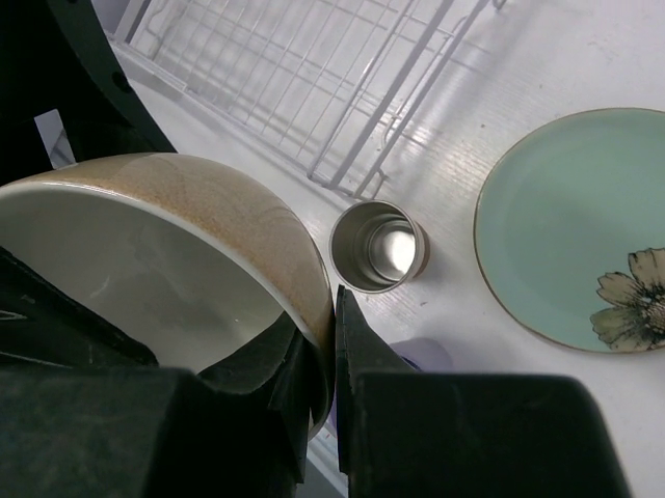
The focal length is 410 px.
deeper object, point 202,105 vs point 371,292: point 202,105
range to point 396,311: 41.5 centimeters
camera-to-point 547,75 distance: 36.9 centimeters
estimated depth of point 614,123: 33.2 centimeters
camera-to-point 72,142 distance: 16.5 centimeters
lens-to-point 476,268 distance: 38.5 centimeters
